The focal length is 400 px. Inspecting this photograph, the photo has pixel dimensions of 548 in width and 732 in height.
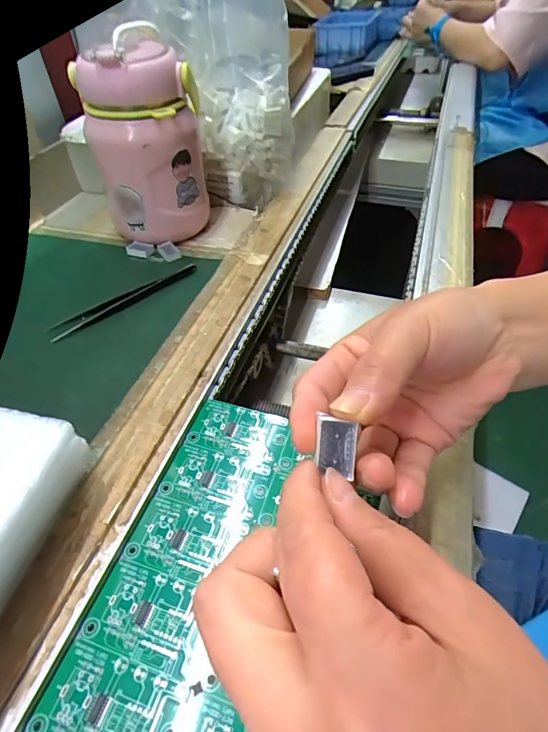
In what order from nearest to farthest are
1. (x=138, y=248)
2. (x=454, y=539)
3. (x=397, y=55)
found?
(x=454, y=539) → (x=138, y=248) → (x=397, y=55)

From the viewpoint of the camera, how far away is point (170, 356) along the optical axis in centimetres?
29.8

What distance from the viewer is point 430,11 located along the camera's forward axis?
1043 mm

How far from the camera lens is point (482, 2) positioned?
4.084ft

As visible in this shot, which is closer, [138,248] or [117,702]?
[117,702]

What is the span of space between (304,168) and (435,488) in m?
0.438

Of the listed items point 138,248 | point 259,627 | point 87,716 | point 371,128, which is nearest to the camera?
point 259,627

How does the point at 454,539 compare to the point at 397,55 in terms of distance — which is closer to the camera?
the point at 454,539

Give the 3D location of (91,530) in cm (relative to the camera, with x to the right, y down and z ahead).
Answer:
(-9.6, 8.6, 21.2)

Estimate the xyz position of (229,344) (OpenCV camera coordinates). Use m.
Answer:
(-0.035, -0.017, 0.314)

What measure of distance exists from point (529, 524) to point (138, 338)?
114.8 centimetres

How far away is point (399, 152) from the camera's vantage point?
0.871 metres

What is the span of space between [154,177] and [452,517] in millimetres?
347

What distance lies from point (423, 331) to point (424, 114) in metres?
0.989

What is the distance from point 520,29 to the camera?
0.847 meters

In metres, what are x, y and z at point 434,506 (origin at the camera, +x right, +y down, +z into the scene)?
(0.085, 0.075, 0.215)

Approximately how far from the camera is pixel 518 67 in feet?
2.946

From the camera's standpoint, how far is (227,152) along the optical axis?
441mm

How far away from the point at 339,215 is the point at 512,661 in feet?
2.356

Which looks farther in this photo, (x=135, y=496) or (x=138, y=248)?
(x=138, y=248)

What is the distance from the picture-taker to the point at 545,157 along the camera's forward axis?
106.7 cm

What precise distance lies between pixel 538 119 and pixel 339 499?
126.1 cm

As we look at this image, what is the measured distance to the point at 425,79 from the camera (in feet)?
4.414
